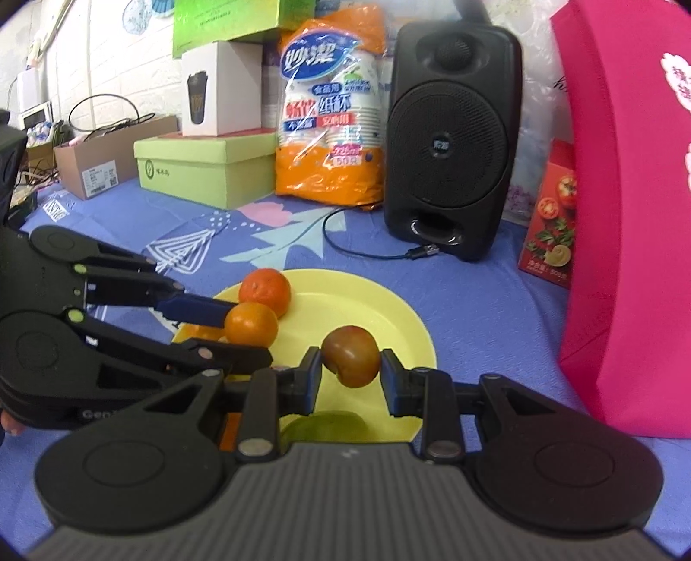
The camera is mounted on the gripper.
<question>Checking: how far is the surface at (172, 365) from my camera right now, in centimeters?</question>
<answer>11.6 centimeters, roughly.</answer>
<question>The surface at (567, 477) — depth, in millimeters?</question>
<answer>Roughly 40 millimeters.</answer>
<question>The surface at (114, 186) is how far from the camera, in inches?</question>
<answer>I'd estimate 20.1 inches.</answer>
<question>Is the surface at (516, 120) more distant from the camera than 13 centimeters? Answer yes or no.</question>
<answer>Yes.</answer>
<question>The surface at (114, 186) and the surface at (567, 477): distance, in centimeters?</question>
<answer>Somewhere around 73.2 centimeters.</answer>
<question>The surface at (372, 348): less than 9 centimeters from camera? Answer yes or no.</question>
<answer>No.</answer>
